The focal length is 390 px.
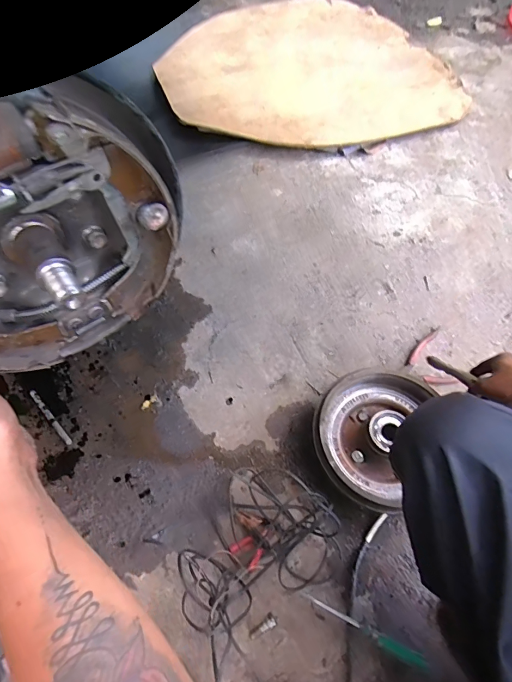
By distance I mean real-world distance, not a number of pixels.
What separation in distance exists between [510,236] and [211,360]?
0.758 m

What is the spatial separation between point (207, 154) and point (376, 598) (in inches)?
43.93

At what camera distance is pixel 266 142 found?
3.630ft

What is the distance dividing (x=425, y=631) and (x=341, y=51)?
165.1 centimetres

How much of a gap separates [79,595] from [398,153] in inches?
47.62

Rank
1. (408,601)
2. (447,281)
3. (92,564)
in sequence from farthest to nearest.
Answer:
1. (447,281)
2. (408,601)
3. (92,564)

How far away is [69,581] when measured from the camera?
0.225 meters

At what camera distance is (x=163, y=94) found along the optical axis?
124.2cm

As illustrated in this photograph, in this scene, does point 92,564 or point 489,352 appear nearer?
point 92,564

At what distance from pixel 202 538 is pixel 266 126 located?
1.052 m

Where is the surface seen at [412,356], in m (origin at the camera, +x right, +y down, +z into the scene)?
(0.312, 0.032, 0.788)

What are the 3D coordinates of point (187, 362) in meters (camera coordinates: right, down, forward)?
(-0.140, 0.045, 0.792)

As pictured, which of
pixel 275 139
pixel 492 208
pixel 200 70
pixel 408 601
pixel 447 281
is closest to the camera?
pixel 408 601

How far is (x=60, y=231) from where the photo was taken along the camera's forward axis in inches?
11.63

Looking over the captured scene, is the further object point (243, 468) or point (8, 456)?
point (243, 468)

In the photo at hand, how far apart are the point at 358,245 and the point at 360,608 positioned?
737 millimetres

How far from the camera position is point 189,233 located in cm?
96.1

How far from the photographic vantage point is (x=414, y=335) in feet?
2.672

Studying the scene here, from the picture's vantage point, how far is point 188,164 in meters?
1.107

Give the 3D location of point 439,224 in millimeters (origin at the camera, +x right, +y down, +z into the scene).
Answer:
(444, -281, 965)

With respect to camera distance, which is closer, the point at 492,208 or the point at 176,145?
the point at 492,208

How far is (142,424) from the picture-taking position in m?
0.730

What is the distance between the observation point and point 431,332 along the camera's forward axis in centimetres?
81.4
